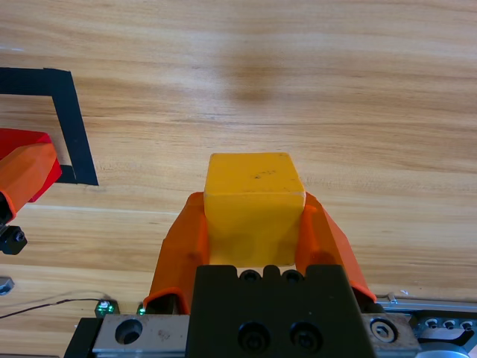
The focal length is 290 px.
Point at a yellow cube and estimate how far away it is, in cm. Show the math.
Pixel: (254, 193)
Edges: (205, 209), (302, 209)
Apparent span = 302 - 205 = 97 px
Real span ≈ 4.0 cm
Distance = focal length * real span / apparent span = 290 * 4.0 / 97 = 12.0 cm
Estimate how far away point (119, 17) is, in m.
0.194
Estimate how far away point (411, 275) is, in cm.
33.1
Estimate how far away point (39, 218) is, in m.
0.296
